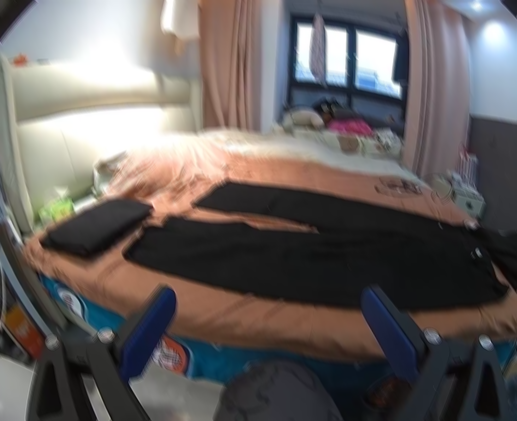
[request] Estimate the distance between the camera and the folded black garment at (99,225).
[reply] 0.439 m from the camera.
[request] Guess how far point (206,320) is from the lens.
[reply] 0.285 m.
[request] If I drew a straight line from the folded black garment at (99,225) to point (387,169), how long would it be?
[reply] About 1.450 m apart.
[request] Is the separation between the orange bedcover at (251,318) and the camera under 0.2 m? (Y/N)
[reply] N
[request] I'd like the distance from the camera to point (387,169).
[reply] I'd say 1.226 m.
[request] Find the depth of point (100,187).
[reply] 0.719 m, roughly.
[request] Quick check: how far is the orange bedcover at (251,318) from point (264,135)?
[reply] About 1.379 m, straight-line.
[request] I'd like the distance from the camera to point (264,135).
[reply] That's 1.492 m.
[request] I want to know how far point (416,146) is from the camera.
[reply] The camera is 1.370 m from point (416,146).
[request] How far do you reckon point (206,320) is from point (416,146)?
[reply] Roughly 1.819 m.
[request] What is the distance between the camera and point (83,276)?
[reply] It's 0.321 m away.
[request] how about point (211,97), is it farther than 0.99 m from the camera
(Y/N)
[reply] Y
